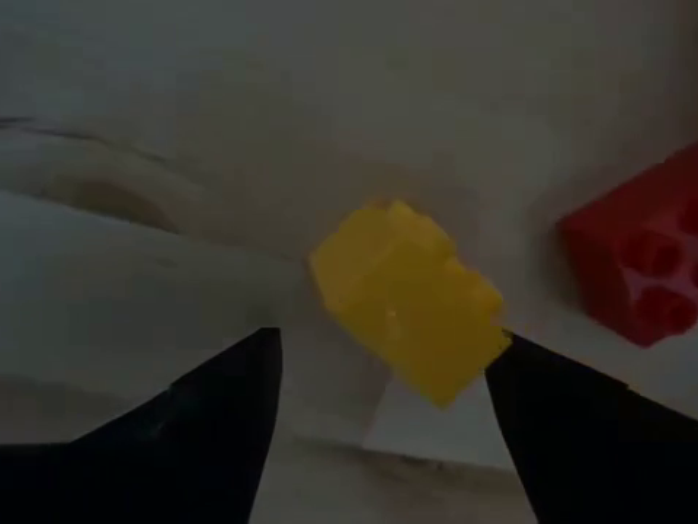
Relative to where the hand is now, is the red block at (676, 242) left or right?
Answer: Right.
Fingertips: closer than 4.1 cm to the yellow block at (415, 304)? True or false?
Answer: True.
